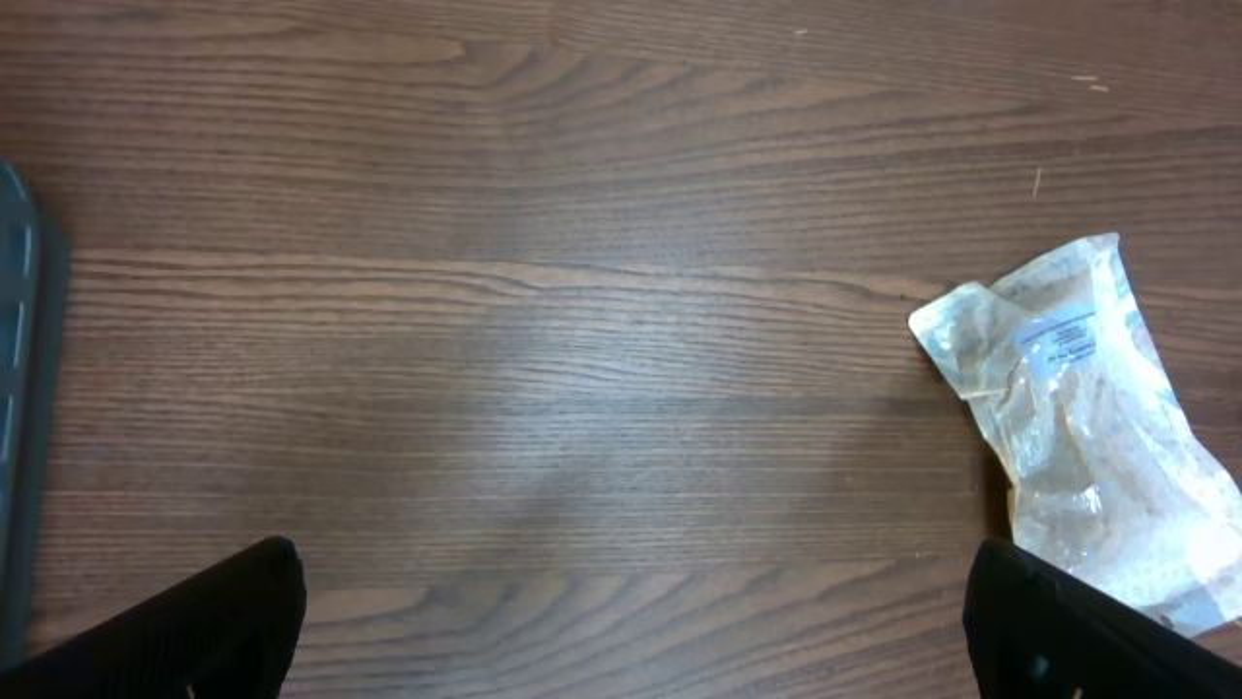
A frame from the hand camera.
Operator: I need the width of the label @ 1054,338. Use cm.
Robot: approx. 3.2 centimetres
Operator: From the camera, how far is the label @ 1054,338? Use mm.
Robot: approx. 362 millimetres
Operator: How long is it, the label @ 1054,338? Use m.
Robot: approx. 0.046 metres
